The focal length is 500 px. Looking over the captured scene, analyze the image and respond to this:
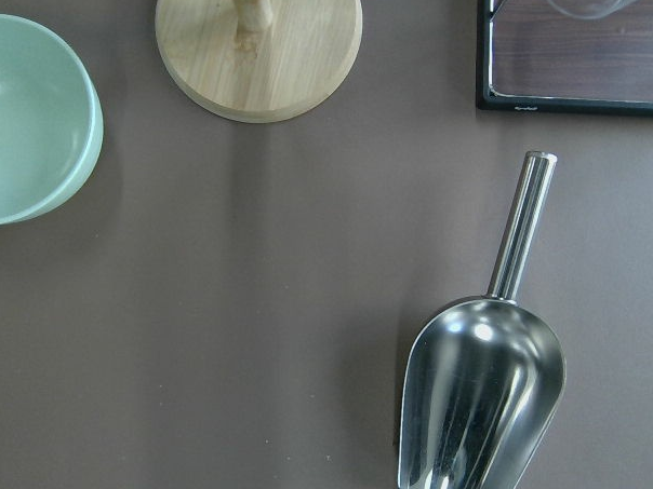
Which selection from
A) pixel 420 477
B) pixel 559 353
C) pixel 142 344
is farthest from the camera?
pixel 142 344

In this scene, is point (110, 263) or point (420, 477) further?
point (110, 263)

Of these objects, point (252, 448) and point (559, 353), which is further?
point (252, 448)

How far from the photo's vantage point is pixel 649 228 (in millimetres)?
358

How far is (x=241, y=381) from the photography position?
34.7 cm

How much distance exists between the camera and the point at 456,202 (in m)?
0.359

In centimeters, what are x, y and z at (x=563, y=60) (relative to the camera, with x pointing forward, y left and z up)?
(36.4, -17.3, 13.4)

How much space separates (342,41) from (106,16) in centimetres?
17.7

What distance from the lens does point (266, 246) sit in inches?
14.00

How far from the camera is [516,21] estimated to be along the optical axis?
36.7 centimetres

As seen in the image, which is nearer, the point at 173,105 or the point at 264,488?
the point at 264,488

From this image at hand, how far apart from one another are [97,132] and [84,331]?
0.455 feet

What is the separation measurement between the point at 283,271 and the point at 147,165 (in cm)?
12.5

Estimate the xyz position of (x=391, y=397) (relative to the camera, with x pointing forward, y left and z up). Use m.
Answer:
(0.347, -0.045, -0.107)

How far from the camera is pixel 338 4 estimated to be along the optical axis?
0.361 m

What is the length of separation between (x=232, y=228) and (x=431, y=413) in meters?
0.185

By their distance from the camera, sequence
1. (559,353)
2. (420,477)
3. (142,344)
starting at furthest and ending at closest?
1. (142,344)
2. (420,477)
3. (559,353)

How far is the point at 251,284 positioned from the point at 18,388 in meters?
0.176

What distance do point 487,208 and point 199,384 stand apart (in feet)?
0.780

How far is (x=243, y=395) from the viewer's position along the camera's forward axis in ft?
1.136

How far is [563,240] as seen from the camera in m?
0.357

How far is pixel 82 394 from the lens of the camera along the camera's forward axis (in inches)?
13.60

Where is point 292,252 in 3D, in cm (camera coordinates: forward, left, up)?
(35.5, 2.4, -0.5)
